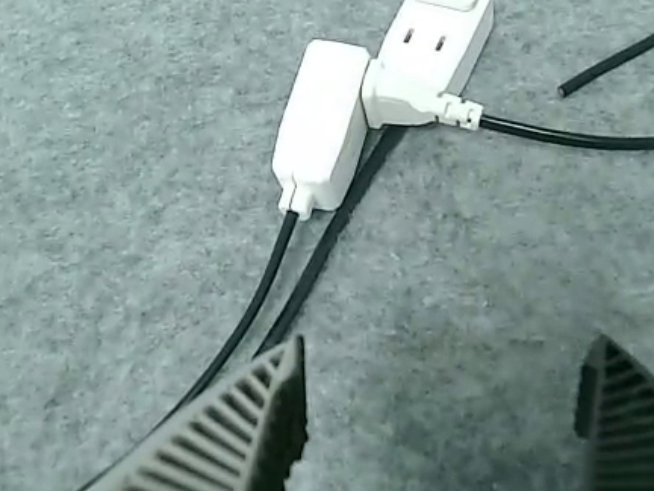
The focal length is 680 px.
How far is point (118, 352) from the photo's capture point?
0.729 feet

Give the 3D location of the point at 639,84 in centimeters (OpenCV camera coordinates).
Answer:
(11.0, -5.7, 23.4)

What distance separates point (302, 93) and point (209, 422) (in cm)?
13.8

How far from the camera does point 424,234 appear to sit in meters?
0.22

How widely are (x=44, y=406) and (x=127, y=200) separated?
76 mm

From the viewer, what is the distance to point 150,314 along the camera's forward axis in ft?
0.74

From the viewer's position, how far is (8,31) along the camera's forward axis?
1.036ft

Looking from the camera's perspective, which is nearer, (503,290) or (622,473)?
(622,473)

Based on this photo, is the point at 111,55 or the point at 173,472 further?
the point at 111,55

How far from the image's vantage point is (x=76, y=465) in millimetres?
206

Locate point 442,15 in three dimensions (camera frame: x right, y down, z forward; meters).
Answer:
(0.041, -0.081, 0.238)

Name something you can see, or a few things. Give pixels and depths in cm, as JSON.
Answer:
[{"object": "white outlet block", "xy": [441, 35], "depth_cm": 23.6}, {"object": "plug", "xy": [409, 102], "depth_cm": 21.8}]

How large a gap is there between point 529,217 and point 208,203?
4.39 inches

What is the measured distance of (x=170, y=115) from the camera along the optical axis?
0.27 meters

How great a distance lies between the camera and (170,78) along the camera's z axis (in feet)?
0.92

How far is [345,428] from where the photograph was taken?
195 mm

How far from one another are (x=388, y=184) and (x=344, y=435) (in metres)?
0.09

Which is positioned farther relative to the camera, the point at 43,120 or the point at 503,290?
the point at 43,120
